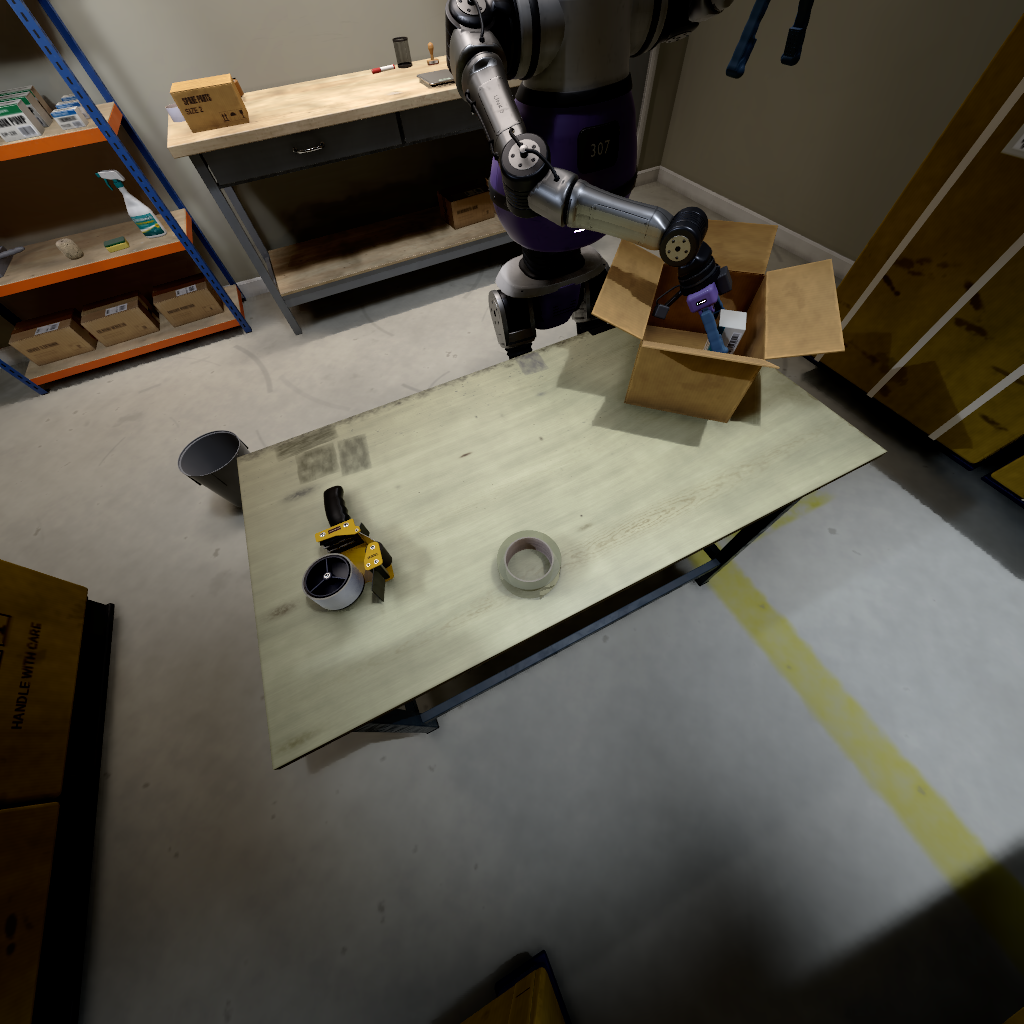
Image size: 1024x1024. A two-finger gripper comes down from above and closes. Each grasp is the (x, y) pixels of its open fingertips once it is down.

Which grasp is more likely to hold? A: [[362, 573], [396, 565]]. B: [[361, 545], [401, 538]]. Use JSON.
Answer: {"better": "A", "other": "slips"}

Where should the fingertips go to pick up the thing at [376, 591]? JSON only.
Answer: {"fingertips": [[364, 572], [395, 558]]}

